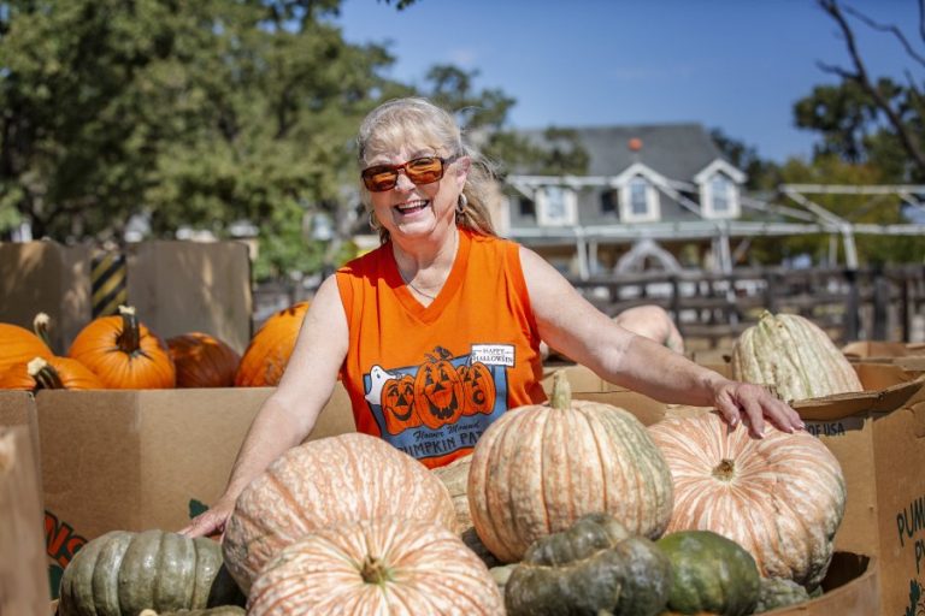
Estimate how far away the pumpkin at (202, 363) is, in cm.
548.0
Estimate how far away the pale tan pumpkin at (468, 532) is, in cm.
274.4
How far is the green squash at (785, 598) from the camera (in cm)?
219.7
